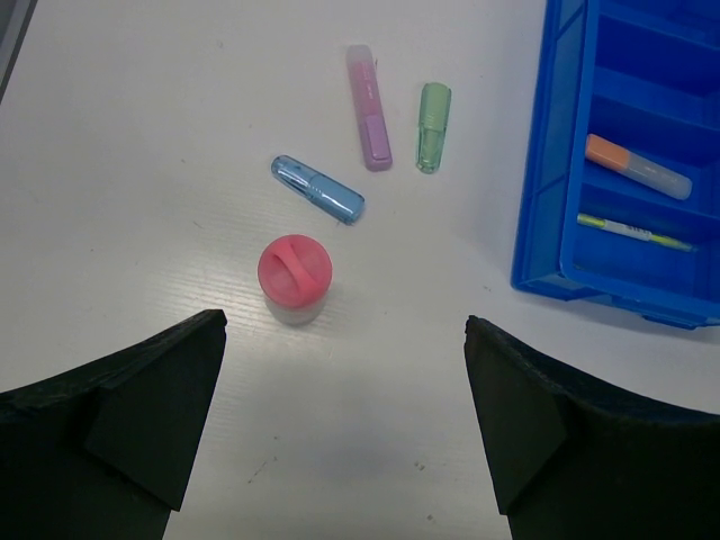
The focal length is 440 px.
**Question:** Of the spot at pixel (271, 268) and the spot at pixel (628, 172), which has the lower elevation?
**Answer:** The spot at pixel (628, 172)

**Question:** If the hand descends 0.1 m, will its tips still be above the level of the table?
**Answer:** Yep

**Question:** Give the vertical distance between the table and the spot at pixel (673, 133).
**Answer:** 0.042 m

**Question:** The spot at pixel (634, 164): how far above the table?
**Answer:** 0.022 m

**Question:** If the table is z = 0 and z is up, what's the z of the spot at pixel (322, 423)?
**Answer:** 0.000 m

